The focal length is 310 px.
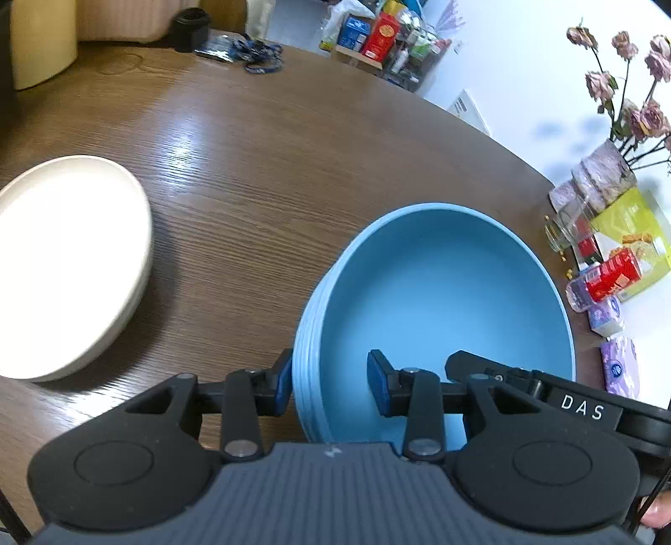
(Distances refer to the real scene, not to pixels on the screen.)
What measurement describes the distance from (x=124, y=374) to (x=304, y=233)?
20.4cm

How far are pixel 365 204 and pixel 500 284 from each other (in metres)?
0.21

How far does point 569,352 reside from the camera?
0.446 ft

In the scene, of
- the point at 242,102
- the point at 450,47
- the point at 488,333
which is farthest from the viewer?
the point at 450,47

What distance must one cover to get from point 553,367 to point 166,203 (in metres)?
0.33

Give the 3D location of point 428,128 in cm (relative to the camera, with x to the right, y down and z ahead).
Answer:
(16.9, -27.5, 51.1)

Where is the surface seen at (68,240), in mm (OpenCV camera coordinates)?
(-231, -34, 196)

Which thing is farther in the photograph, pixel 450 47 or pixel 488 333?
pixel 450 47

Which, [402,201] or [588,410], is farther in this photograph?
[402,201]

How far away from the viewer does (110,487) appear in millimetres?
38

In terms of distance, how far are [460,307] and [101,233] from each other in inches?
11.10

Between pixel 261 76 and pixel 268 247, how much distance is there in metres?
0.31

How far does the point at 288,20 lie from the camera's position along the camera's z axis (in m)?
2.34

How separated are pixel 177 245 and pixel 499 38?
1.65m

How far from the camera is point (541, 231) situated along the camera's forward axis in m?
0.53

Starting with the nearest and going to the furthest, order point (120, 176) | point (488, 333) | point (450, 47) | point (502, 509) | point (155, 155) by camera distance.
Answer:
point (502, 509) < point (488, 333) < point (120, 176) < point (155, 155) < point (450, 47)

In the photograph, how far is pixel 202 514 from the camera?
39mm

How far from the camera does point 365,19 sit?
5.082ft

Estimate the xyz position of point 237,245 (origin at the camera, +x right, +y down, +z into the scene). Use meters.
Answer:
(-0.087, -0.030, 0.267)

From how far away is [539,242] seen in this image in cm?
50.4

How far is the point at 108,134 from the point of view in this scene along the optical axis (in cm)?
25.8

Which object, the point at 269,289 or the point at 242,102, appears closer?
the point at 269,289

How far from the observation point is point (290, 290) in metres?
0.27
